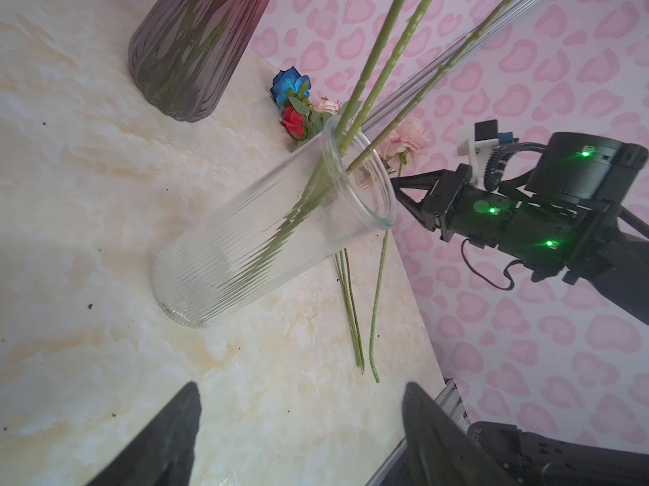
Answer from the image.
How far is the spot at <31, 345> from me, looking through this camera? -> I'd estimate 15.6 centimeters.
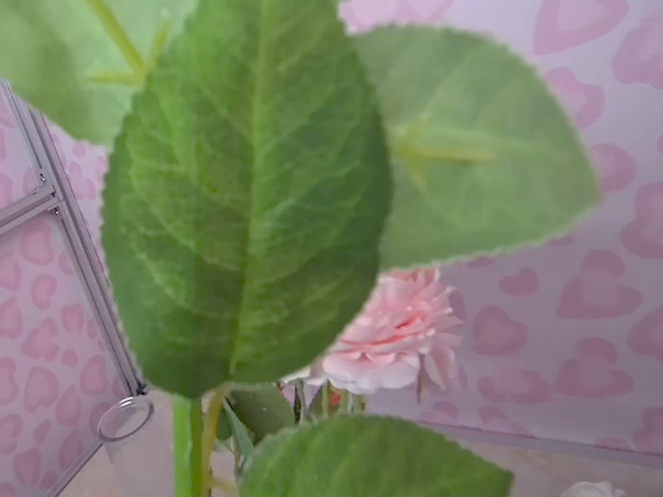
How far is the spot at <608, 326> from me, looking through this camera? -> I'd estimate 64.1 centimeters.
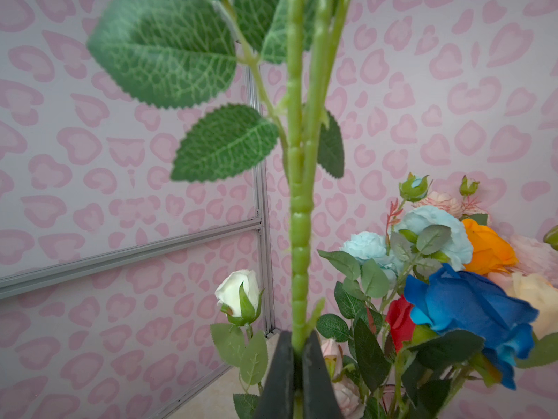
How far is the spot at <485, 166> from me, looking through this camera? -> I'd estimate 42.4 centimeters.
